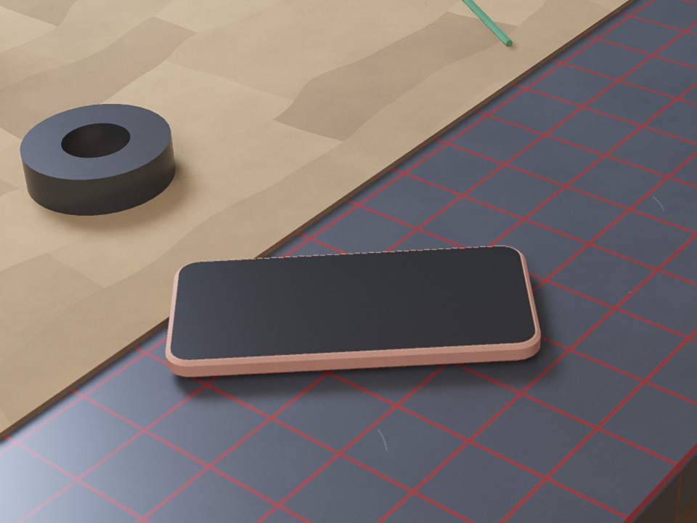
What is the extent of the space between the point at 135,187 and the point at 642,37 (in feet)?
0.966

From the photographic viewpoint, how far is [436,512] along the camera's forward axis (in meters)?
0.535

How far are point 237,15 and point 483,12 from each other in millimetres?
137

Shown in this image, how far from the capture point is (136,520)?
0.539 m

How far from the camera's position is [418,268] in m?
0.638

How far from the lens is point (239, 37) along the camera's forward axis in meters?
0.840

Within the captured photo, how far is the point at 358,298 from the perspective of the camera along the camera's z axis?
24.48 inches

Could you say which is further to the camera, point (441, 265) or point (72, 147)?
point (72, 147)

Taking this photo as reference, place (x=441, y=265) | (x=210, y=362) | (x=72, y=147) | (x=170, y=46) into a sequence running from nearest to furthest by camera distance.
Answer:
(x=210, y=362) < (x=441, y=265) < (x=72, y=147) < (x=170, y=46)

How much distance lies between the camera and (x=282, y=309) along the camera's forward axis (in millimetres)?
619

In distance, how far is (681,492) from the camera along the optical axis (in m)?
0.558

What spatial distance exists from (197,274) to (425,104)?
0.183 m

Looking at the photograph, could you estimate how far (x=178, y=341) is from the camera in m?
0.604

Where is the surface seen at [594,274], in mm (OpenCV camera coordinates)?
(102, 6, 647)

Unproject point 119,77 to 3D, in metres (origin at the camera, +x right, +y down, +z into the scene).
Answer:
(-0.119, -0.096, 0.808)

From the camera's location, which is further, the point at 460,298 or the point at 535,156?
the point at 535,156

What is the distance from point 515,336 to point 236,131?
8.60 inches

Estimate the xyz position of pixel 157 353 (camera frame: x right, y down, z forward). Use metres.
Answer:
(-0.076, 0.037, 0.617)

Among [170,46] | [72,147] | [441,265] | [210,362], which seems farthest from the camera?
[170,46]

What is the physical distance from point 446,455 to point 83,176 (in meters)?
0.228

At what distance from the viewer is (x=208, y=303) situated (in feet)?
2.048

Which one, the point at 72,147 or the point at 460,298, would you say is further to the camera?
the point at 72,147

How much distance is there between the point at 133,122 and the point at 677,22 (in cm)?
30.5
